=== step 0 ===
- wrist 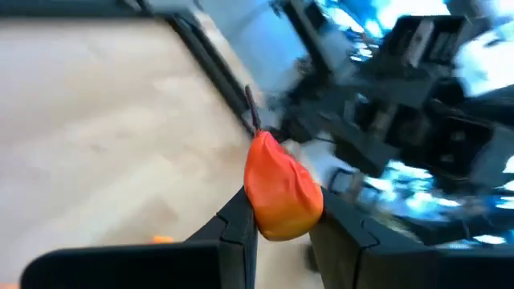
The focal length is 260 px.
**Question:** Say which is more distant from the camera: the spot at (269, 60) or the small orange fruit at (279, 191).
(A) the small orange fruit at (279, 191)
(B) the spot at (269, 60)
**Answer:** (B)

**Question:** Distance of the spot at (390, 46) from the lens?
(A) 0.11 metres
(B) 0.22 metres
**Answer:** (B)

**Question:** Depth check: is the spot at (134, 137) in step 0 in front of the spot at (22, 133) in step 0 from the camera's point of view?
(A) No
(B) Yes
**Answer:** (A)

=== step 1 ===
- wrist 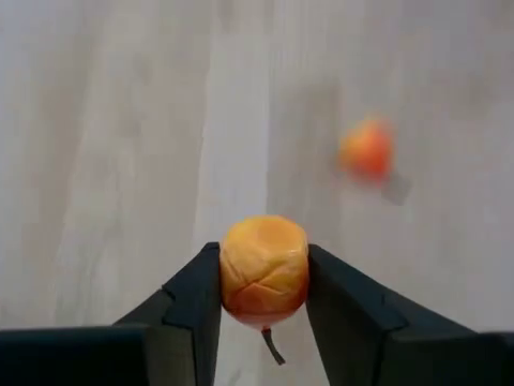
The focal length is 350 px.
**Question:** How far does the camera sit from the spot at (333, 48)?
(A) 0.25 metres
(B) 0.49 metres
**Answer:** (A)

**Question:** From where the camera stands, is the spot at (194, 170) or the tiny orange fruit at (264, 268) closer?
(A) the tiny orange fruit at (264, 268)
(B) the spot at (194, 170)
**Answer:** (A)

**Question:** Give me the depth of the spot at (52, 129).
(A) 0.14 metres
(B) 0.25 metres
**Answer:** (B)

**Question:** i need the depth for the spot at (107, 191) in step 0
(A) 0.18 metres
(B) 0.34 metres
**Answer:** (B)

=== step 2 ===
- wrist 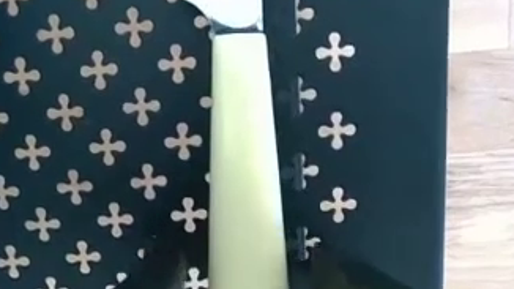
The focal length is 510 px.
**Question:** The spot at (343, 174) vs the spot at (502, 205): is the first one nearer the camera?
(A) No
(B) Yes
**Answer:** (B)

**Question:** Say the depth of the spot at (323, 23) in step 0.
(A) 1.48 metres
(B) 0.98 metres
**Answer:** (B)

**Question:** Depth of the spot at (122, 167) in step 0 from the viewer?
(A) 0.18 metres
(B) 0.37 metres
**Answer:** (B)

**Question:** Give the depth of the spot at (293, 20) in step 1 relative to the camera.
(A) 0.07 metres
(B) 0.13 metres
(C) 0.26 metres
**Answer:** (C)

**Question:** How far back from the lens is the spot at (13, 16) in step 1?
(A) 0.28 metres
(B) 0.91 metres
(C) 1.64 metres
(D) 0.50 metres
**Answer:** (A)

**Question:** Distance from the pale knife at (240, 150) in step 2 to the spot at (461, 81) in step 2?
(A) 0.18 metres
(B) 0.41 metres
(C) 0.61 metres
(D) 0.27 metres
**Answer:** (A)

